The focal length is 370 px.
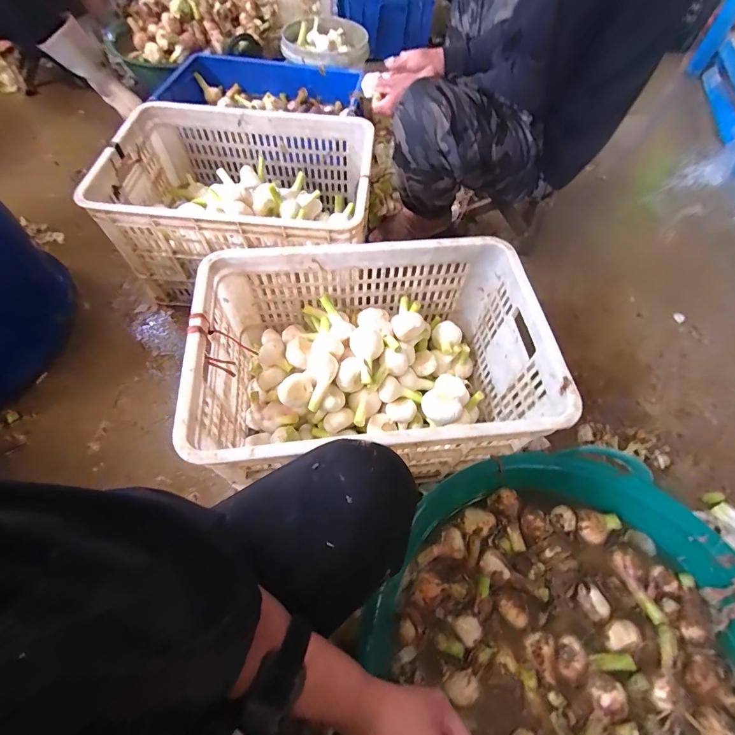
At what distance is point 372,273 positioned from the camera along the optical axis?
0.681 meters

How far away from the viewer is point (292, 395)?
2.060 feet

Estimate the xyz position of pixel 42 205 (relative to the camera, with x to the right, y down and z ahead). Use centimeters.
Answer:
(-104.2, -52.0, 118.0)

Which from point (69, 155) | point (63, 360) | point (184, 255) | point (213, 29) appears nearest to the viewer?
point (184, 255)

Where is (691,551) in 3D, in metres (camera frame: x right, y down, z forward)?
(0.495, 0.281, 0.561)

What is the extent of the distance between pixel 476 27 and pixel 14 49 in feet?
5.784

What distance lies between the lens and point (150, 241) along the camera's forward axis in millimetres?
745

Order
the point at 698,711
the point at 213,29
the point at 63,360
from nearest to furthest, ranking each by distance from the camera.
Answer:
the point at 698,711
the point at 63,360
the point at 213,29

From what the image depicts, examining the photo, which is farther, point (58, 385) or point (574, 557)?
point (58, 385)

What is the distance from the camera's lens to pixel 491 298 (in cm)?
72.8

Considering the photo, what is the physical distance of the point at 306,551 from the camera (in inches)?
13.66

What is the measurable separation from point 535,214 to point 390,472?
1055 millimetres

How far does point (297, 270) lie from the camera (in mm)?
653

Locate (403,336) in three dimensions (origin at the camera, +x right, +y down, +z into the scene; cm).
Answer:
(6.9, -5.9, 70.1)

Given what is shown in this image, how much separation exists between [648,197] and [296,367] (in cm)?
127.5

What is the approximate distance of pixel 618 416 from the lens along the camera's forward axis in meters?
0.820

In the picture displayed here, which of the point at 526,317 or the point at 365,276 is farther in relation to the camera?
the point at 365,276

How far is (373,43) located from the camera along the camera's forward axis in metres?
1.490

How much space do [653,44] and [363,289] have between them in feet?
2.056

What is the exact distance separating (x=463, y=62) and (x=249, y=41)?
0.765m

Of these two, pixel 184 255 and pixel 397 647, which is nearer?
pixel 397 647

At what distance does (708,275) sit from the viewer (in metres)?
1.145

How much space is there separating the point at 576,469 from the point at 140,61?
5.424 feet
